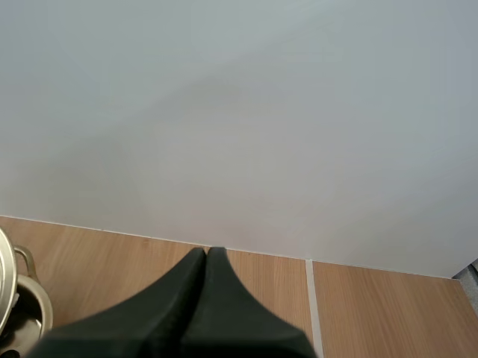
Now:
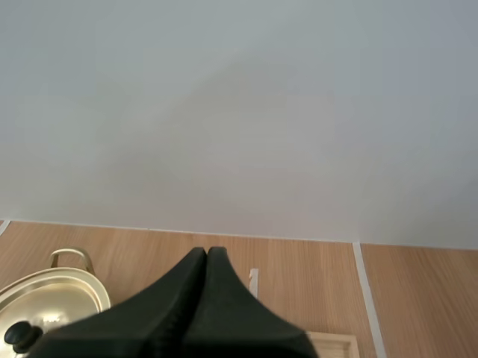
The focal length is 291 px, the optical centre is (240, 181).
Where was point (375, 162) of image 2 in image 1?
[332, 187]
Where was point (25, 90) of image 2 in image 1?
out of view
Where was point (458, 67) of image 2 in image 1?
[411, 111]
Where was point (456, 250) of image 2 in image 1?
[397, 273]
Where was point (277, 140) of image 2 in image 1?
[242, 156]
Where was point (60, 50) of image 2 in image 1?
[21, 36]
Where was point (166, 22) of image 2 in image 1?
[142, 27]
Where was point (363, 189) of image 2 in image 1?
[319, 211]
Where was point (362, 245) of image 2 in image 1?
[314, 262]
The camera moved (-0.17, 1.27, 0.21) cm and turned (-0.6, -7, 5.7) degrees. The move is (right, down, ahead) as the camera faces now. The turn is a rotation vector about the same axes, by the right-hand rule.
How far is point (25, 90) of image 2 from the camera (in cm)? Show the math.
Match in image 1: out of view, so can't triangulate
Depth ~ 32.4 cm
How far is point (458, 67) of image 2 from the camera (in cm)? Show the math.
Match in image 1: (411, 111)
Lens distortion: small
Corrected for the turn = (411, 111) rotated by (0.6, 7, -5.7) degrees = (454, 82)
Shift in y = 82 - 67 = 15 px
Pixels from centre = 82 - 181 = -99 px
Depth = (focal length * move down - pixels from centre * move ahead) / shift = (291 * 1.27 - (-99) * 0.21) / 15 = (369.57 - (-20.79)) / 15 = 390.36 / 15 = 26.0 cm
